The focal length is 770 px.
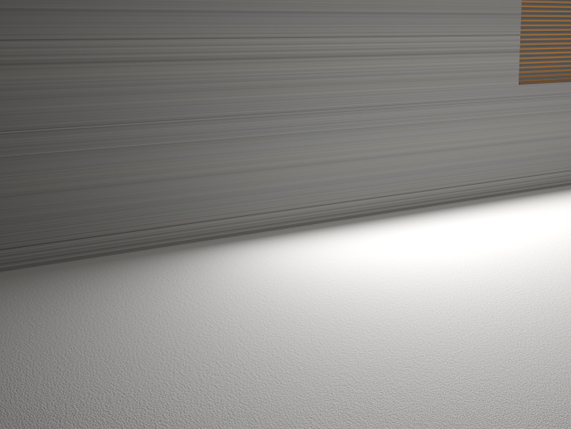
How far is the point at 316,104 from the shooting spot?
3.88 m

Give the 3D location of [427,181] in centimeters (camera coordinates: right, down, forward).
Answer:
(80, -18, 432)

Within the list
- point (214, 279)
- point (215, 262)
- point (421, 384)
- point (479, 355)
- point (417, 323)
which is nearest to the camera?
point (421, 384)

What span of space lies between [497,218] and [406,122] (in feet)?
2.33

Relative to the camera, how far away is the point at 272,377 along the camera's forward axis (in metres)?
2.41

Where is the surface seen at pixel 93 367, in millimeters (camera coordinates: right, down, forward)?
(-587, 461, 2510)

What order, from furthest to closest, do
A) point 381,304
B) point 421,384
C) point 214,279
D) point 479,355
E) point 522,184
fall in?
point 522,184 → point 214,279 → point 381,304 → point 479,355 → point 421,384

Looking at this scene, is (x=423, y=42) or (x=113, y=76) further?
(x=423, y=42)

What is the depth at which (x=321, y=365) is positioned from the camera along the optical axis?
2.48 m

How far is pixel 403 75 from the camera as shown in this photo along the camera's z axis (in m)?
4.08

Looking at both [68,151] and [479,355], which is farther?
[68,151]

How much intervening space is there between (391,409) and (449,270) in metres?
1.22

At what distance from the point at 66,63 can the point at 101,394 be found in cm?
155

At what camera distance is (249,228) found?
12.7 feet

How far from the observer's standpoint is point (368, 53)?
3.96 meters

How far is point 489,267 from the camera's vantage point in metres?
3.34

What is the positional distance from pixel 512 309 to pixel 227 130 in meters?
1.58

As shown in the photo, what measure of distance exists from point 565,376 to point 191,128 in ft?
6.56

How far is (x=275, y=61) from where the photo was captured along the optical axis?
3.73 meters

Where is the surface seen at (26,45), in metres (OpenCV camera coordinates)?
(-1.06, -0.69, 3.21)

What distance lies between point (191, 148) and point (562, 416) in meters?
2.10

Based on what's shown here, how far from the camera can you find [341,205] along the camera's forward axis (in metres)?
4.09
